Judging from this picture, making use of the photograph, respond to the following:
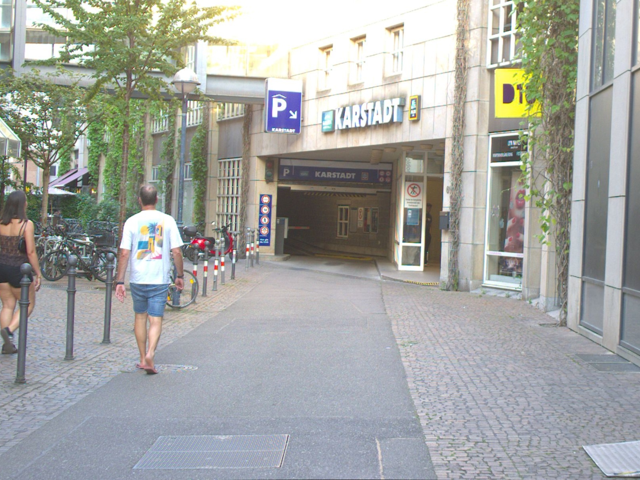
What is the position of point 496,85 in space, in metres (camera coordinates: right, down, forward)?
(3.64, -3.16, 28.27)

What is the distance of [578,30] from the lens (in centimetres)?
1935

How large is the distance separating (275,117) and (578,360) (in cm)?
2862

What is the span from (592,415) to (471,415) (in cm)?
95

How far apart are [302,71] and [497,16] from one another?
12.3m

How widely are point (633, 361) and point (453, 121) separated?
16.0 metres

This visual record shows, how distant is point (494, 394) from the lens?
1182cm

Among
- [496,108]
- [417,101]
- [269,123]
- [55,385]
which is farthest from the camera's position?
[269,123]

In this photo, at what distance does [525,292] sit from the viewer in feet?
88.3

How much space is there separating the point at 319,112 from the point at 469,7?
33.5 ft

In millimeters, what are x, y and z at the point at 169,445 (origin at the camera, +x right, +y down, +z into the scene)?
(-1011, 1368, 9230)

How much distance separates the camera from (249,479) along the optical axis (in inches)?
309

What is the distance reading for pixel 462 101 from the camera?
29506 mm

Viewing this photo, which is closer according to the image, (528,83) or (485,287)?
(528,83)

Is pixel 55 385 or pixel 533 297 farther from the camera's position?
pixel 533 297

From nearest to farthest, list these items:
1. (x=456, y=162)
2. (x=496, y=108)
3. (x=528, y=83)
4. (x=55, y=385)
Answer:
1. (x=55, y=385)
2. (x=528, y=83)
3. (x=496, y=108)
4. (x=456, y=162)

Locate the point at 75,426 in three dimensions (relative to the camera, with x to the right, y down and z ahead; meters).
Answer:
(-1.77, 1.34, 9.98)

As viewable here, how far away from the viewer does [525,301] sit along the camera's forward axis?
83.0 feet

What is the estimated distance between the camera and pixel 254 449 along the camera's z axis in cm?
906

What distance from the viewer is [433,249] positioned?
115ft

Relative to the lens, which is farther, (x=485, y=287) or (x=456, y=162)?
(x=456, y=162)

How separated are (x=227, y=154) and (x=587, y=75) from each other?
2997 centimetres

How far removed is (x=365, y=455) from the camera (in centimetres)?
879
